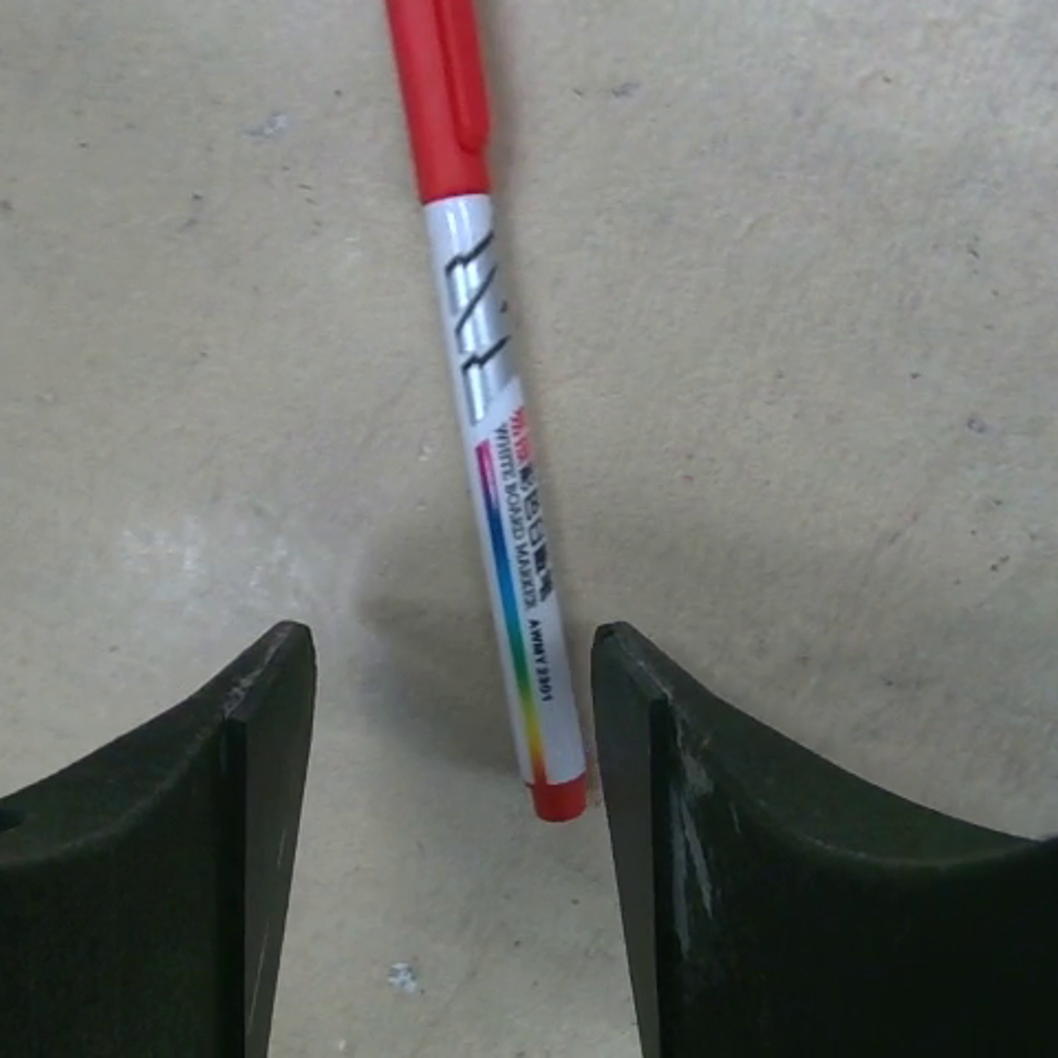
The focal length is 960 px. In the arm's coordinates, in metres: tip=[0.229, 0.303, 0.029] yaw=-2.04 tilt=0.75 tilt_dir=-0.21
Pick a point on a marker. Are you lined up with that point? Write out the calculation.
Marker: at (538, 732)
Spot straight below the gripper: (474, 684)
Offset right in the image ≈ 0.012 m
Offset up in the image ≈ -0.008 m
Image right, in the arm's axes = (cos(yaw), sin(yaw)) = (cos(-2.04), sin(-2.04)) = (-0.452, -0.892)
Image up, in the arm's axes = (-sin(yaw), cos(yaw)) = (0.892, -0.452)
Move = offset right × image right + offset up × image up = 0.012 × (-0.452, -0.892) + (-0.008) × (0.892, -0.452) = (-0.013, -0.007) m
Goal = tip + move = (0.229, 0.303) + (-0.013, -0.007) = (0.216, 0.296) m
Distance to move = √((-0.013)² + (-0.007)²) = 0.015 m
Lined up (within 0.02 m)? 0.015 < 0.02, so yes
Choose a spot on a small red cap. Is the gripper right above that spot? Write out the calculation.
Small red cap: at (558, 799)
Spot straight below the gripper: (474, 684)
Offset right in the image ≈ 0.015 m
Offset up in the image ≈ -0.019 m
Image right, in the arm's axes = (cos(yaw), sin(yaw)) = (cos(-2.04), sin(-2.04)) = (-0.452, -0.892)
Image up, in the arm's axes = (-sin(yaw), cos(yaw)) = (0.892, -0.452)
Move = offset right × image right + offset up × image up = 0.015 × (-0.452, -0.892) + (-0.019) × (0.892, -0.452) = (-0.024, -0.005) m
Goal = tip + move = (0.229, 0.303) + (-0.024, -0.005) = (0.205, 0.298) m
Distance to move = √((-0.024)² + (-0.005)²) = 0.025 m
Lined up (within 0.02 m)? 0.025 ≥ 0.02, so no
